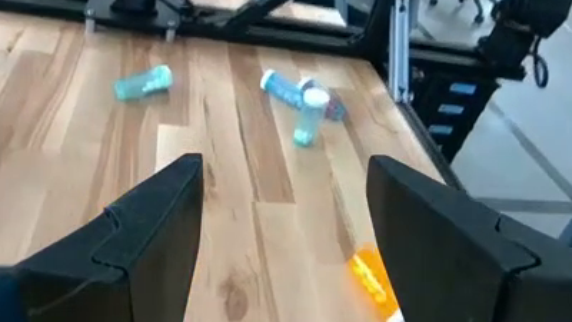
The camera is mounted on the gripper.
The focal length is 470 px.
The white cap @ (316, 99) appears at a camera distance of 48.0 cm.
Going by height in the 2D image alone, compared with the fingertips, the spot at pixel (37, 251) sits lower.
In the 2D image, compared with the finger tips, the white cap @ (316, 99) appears higher.
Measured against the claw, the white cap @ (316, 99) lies right.
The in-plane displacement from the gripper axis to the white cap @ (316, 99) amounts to 5.6 cm right and 11.1 cm down.
